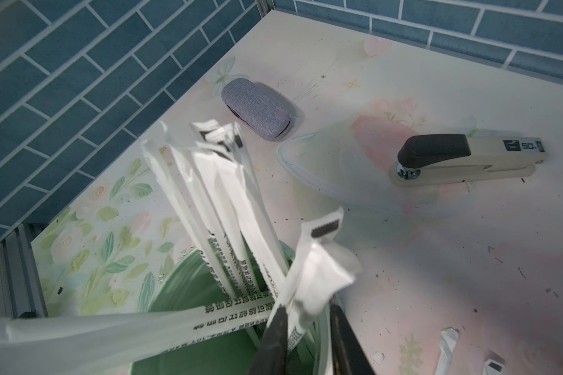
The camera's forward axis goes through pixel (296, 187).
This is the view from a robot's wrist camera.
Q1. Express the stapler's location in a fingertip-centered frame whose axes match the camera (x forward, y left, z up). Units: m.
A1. (0.132, -0.177, 0.087)

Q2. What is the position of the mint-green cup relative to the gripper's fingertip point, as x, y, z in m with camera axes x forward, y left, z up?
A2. (0.052, 0.076, -0.013)

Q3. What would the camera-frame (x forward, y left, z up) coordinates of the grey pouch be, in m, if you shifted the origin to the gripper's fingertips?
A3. (0.257, 0.079, 0.181)

